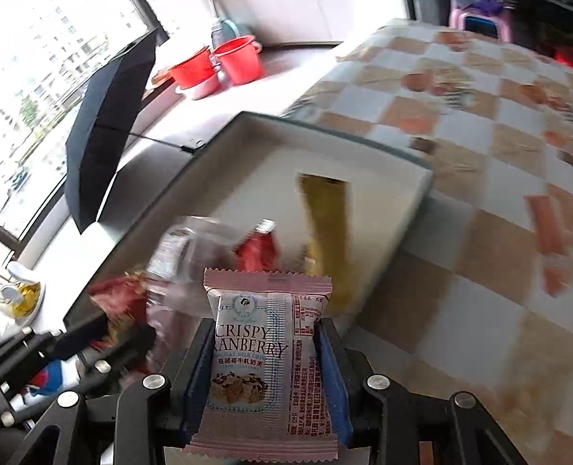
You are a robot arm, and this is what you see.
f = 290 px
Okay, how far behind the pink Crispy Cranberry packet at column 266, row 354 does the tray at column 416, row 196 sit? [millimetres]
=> 81
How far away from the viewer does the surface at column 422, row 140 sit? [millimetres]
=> 257
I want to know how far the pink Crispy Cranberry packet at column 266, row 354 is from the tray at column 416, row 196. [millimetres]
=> 145
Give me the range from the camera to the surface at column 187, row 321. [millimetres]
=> 210
